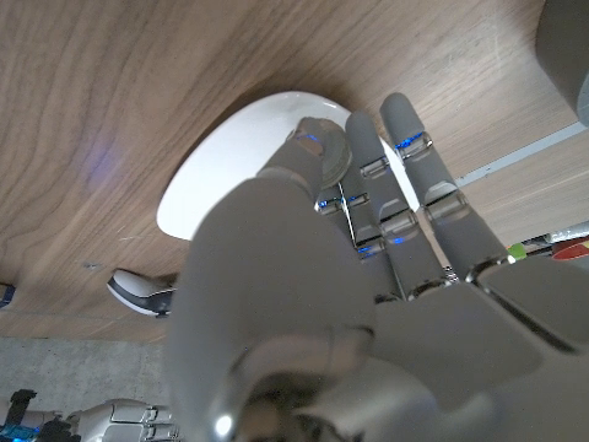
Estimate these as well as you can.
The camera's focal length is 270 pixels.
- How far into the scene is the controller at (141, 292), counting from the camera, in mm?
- 396 mm
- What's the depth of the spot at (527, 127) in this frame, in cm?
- 23 cm
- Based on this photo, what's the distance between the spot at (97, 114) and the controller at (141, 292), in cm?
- 27 cm
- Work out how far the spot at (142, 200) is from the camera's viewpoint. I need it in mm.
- 273 mm
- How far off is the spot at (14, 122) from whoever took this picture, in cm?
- 19 cm
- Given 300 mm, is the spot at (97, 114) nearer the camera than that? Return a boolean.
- true
